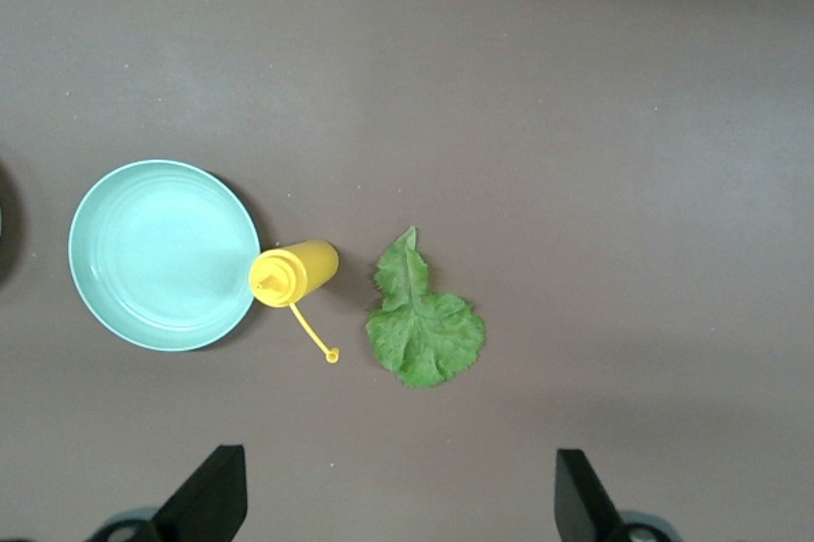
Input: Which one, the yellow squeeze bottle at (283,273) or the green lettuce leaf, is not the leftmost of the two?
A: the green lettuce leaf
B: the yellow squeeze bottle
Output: A
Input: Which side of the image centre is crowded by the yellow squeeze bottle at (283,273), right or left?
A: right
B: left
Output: B
